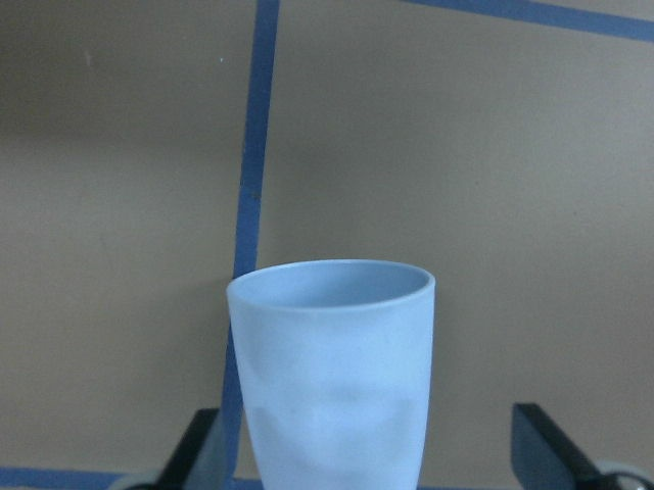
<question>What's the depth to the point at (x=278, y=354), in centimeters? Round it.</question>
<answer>About 16 cm from the camera.</answer>
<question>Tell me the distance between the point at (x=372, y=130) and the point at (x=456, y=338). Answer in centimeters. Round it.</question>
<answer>About 11 cm.</answer>
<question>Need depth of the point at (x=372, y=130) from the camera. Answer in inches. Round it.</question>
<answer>Close to 9 in.</answer>
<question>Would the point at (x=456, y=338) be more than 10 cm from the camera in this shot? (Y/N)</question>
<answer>Y.</answer>
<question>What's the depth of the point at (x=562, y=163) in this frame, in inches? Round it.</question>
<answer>Its depth is about 9 in.</answer>
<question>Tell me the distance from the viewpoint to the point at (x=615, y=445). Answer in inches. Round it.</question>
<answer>10 in from the camera.</answer>
